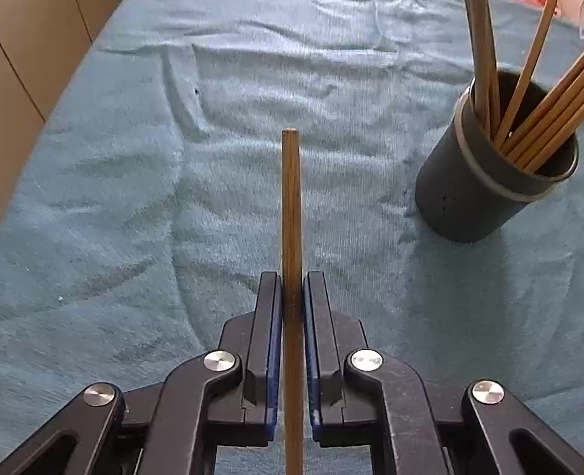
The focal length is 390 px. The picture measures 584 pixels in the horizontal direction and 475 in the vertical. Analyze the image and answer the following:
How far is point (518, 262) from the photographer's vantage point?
0.261 metres

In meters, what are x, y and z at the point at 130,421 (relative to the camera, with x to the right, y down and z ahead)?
(-0.030, 0.036, 0.064)

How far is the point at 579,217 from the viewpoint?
11.01 inches

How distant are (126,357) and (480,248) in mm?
252

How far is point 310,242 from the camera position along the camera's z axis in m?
0.258

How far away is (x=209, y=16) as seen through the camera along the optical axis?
1.117 feet

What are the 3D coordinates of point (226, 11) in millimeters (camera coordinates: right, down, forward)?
(-68, -227, 345)

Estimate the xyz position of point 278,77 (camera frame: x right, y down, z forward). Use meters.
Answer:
(-0.011, -0.135, 0.311)

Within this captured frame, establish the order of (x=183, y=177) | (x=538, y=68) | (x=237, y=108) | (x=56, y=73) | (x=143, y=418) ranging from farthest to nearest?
(x=56, y=73)
(x=538, y=68)
(x=237, y=108)
(x=183, y=177)
(x=143, y=418)

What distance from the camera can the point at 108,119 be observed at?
284 millimetres

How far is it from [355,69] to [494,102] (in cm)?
15.8

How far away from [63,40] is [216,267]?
122.2cm

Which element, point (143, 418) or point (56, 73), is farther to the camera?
point (56, 73)

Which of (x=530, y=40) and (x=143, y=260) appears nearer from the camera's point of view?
(x=143, y=260)

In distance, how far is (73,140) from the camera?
0.274m

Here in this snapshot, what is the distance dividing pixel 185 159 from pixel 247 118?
0.060 meters

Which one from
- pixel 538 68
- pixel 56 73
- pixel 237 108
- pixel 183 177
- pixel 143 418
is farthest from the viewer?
pixel 56 73

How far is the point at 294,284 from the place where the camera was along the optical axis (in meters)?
0.126

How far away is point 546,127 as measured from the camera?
0.196m

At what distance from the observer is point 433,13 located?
37.0 centimetres

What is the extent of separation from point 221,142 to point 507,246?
0.231 m

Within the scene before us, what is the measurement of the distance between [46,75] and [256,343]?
1.271 meters

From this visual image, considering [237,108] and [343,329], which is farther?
[237,108]
